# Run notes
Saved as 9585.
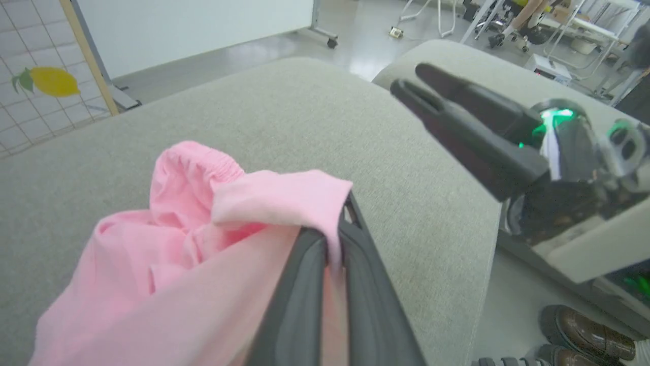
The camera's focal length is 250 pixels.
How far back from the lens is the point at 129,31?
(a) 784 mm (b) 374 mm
a
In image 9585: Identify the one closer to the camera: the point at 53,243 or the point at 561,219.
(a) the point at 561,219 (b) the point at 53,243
a
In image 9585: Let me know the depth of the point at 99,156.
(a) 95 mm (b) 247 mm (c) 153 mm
b
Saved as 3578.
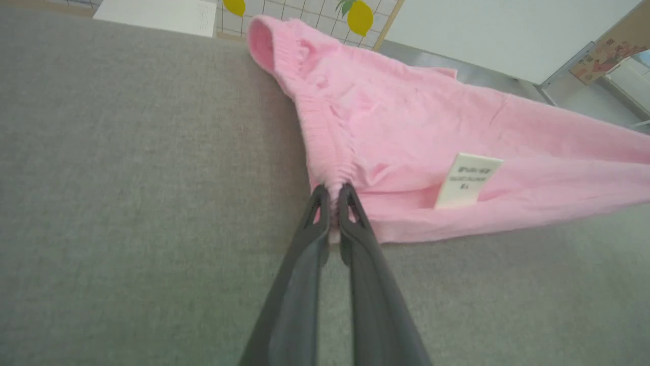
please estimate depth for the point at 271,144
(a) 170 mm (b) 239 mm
a
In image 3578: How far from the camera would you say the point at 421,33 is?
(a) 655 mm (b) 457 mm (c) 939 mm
c
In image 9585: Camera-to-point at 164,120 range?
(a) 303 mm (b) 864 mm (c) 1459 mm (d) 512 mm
a
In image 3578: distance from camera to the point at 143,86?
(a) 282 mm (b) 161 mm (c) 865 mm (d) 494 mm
b
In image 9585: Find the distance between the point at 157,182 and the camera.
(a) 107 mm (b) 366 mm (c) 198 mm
c
